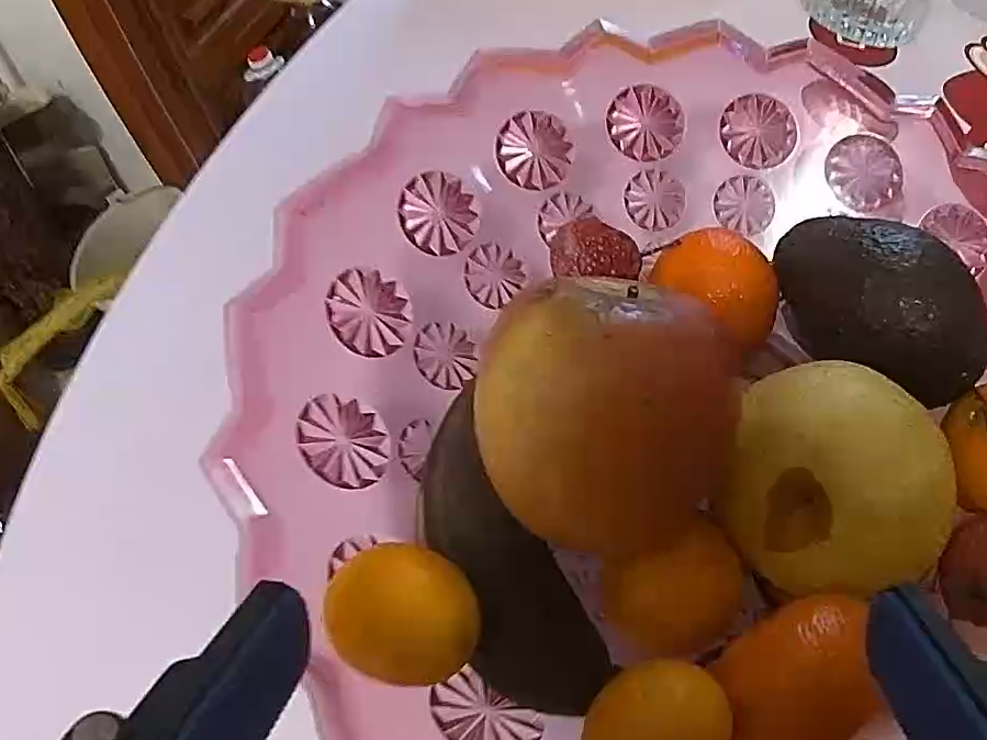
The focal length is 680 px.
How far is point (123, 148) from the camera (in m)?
0.95
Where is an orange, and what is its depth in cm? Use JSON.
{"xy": [657, 727], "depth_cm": 12.7}
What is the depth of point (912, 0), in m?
0.31
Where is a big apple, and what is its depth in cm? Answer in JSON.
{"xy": [602, 414], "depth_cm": 13.9}
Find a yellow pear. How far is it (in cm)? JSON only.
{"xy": [838, 480], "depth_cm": 15.6}
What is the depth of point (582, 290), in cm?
15.0
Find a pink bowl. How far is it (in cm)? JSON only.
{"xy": [320, 370], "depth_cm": 18.4}
